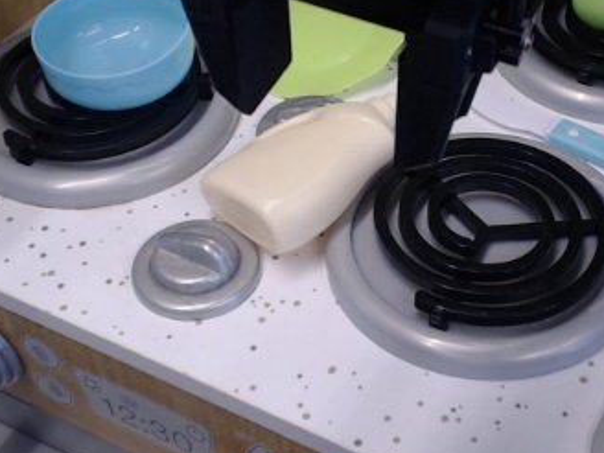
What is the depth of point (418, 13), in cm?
26.7
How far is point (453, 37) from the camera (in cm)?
25.7
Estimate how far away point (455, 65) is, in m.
0.261
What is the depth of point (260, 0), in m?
0.302
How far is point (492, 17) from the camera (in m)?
0.265
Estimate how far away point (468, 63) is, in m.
0.265
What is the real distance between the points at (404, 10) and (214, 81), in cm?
6.5
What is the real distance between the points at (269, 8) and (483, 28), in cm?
7.4
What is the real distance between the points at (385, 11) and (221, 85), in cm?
5.8
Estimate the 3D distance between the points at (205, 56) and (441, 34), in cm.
7.4
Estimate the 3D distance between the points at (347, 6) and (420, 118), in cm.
3.3
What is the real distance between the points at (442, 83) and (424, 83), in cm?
0.5
